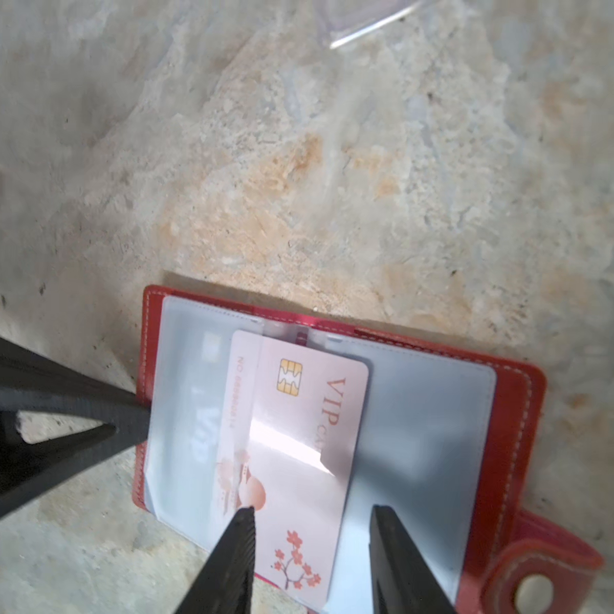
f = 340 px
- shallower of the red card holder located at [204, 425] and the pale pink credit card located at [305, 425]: The pale pink credit card
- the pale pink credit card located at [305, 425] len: 87 millimeters
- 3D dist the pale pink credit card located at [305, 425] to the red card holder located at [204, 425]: 49 millimeters
